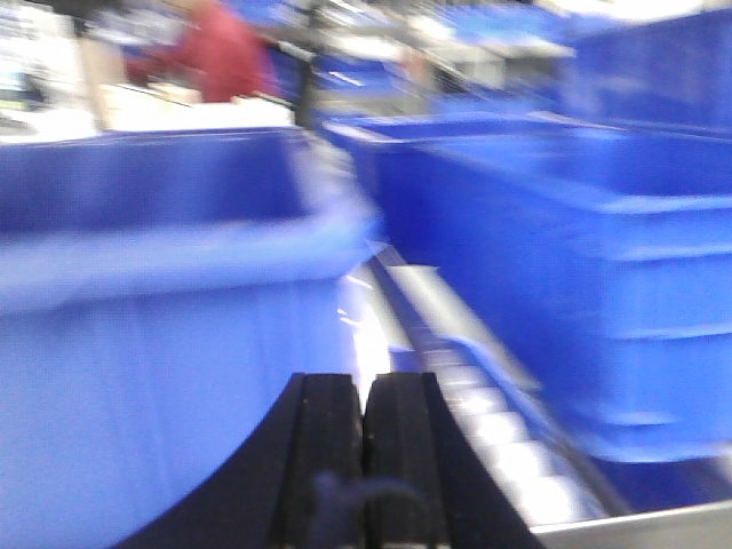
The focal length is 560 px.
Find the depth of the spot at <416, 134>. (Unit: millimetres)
1070
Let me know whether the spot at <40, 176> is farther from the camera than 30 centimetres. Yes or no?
Yes
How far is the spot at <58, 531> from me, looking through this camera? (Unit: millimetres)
280
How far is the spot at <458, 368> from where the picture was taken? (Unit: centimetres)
46.0
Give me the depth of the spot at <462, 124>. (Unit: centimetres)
104.5
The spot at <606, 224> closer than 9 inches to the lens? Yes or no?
No
